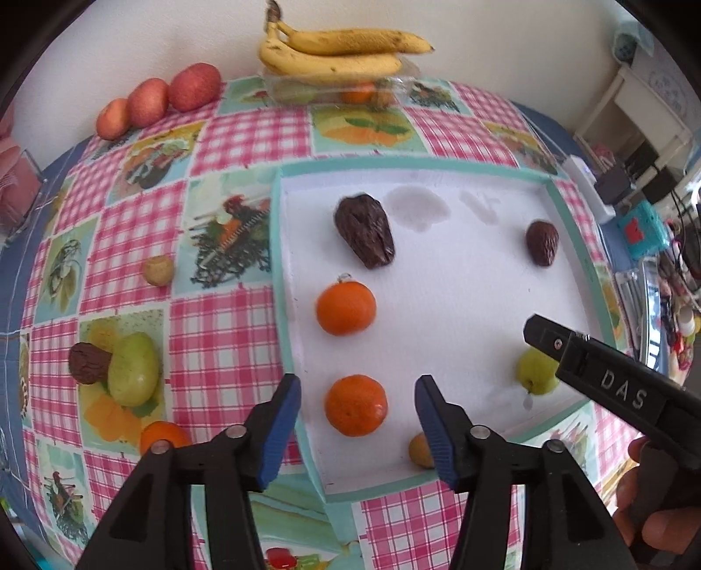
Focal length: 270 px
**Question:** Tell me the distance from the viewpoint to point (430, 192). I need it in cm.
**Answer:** 22.1cm

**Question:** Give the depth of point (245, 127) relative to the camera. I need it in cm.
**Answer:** 22.9cm

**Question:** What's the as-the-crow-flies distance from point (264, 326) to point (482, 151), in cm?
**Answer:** 29.7cm

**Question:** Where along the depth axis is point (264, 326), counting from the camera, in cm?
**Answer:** 17.4cm

